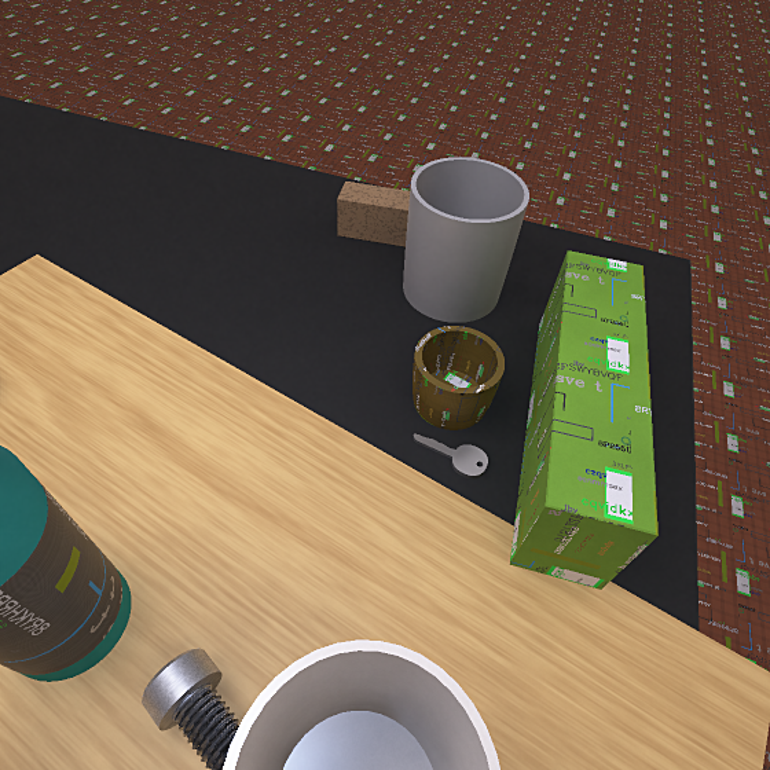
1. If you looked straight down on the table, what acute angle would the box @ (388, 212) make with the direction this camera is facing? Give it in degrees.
82
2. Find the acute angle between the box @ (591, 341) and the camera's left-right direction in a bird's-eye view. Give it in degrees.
75
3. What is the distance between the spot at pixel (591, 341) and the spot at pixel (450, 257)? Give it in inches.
4.5
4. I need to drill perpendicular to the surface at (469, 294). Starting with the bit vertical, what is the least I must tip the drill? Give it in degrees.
88
